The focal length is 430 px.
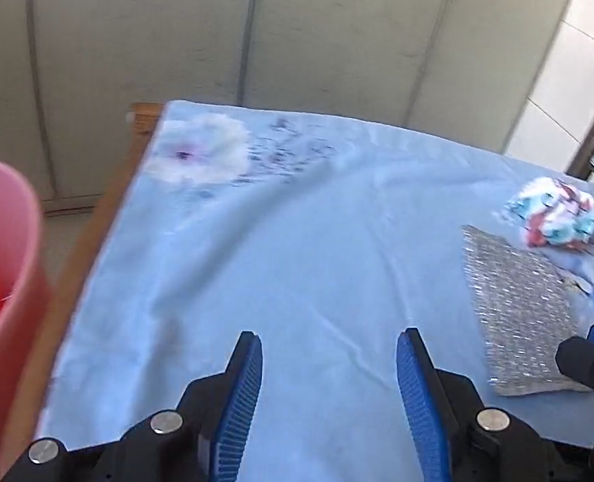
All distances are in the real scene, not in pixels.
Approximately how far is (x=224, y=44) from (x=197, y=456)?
0.751 m

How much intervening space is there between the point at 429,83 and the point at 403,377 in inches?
35.84

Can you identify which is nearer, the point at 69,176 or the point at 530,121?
the point at 69,176

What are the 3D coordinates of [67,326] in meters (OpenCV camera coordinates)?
(-0.118, 0.044, 0.193)

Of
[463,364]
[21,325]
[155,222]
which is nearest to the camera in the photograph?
[21,325]

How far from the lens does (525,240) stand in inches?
12.21

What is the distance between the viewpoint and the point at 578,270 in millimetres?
298

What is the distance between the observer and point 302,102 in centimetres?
84.0

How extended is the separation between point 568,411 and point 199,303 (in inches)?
8.87

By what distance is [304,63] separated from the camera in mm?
775

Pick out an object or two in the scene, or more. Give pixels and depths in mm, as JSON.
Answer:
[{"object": "blue tablecloth", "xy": [322, 264], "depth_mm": 259}]

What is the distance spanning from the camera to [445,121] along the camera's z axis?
980mm

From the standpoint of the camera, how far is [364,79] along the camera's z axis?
0.838 meters

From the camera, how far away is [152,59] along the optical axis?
2.234ft

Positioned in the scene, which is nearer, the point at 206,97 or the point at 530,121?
the point at 206,97

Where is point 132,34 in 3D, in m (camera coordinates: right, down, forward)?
(-0.290, -0.352, 0.637)

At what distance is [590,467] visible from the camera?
0.060 meters

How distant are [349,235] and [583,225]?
0.631 ft
